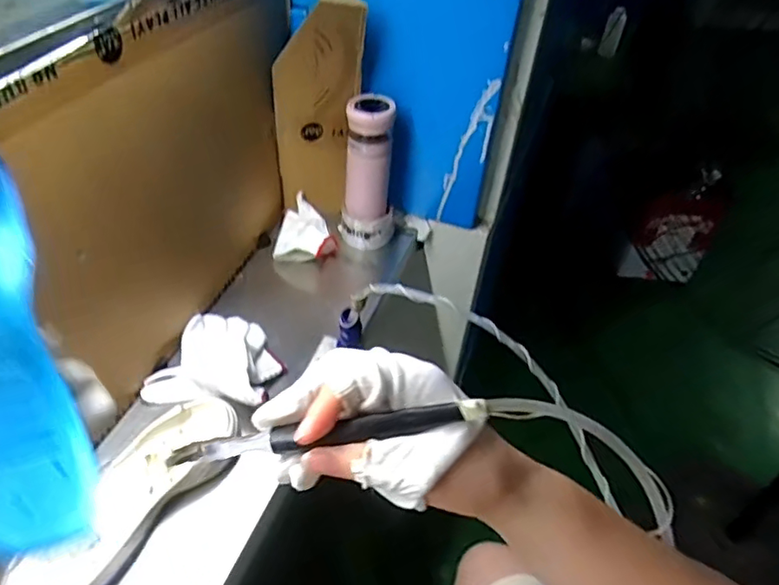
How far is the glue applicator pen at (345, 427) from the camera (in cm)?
29.8
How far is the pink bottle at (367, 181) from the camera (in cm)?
89.0
